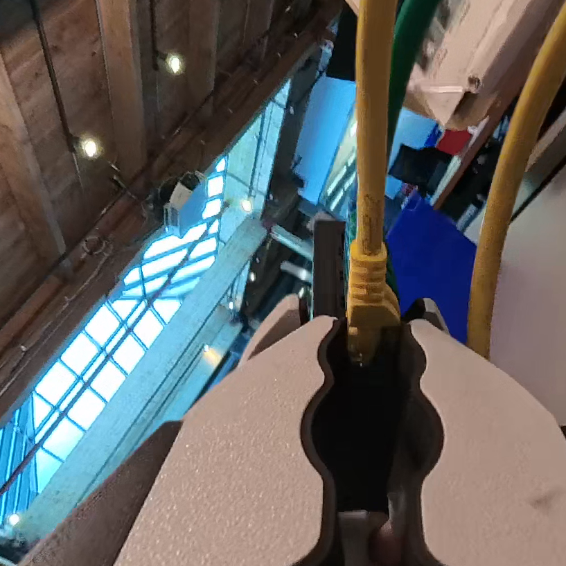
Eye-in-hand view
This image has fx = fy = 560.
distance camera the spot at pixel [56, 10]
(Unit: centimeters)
Approx. 438.5 cm.
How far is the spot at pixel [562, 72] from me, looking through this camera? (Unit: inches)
Approx. 4.0 in.
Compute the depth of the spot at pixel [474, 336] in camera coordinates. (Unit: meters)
Approx. 0.130 m.
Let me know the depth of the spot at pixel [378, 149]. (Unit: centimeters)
Approx. 10.0 cm.
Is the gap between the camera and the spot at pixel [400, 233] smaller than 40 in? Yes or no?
Yes.
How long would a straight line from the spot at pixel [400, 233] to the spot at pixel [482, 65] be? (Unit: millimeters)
Approx. 143 mm.
